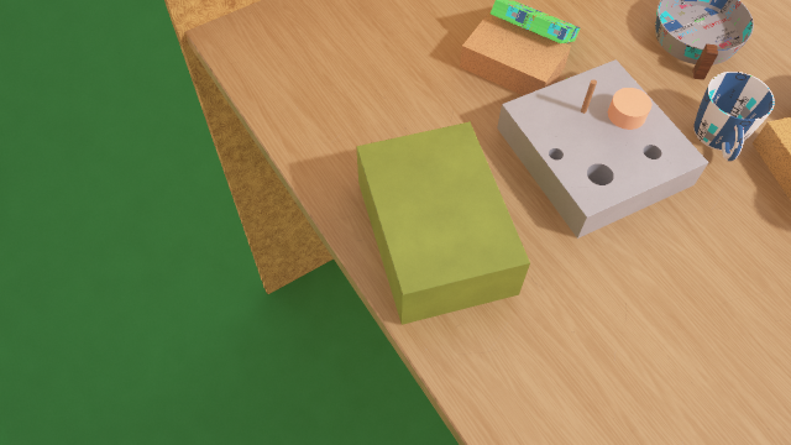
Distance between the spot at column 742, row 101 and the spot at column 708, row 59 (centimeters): 7.9
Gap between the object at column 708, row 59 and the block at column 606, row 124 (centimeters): 12.1
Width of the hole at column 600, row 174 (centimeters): 3.4
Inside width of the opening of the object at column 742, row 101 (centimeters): 8.2
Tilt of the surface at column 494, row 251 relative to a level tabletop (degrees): 0
